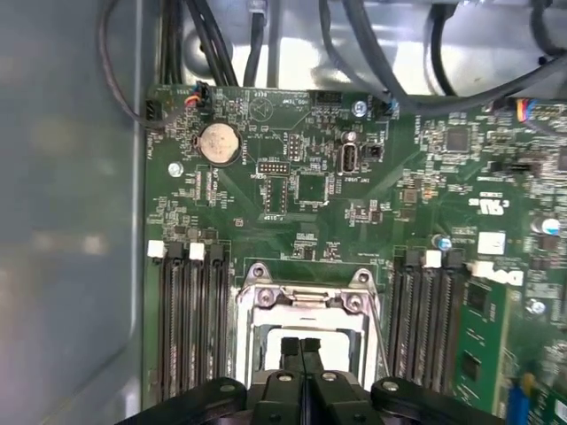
**From the camera, how far is pixel column 565, row 282, in mm? A rough figure will do.**
roughly 184mm

**From the camera, how far is pixel column 561, row 305, in mm? A rough figure will do.**
roughly 185mm

**From the camera, how far is the thin dark-grey metal cpu cover at column 301, row 303, in mm? A rough figure will do.**
roughly 183mm

**From the camera, how far is pixel column 132, row 145, in mm? A rough figure will do.**
roughly 175mm

**From the camera, how far is pixel column 167, row 391, in mm? A rough figure will do.**
roughly 193mm

**From the camera, how far is pixel column 198, row 367, in mm? A rough figure will do.**
roughly 192mm

**Tell me the distance from the camera to pixel column 287, row 380. [mm] A rough figure will do.**
roughly 113mm

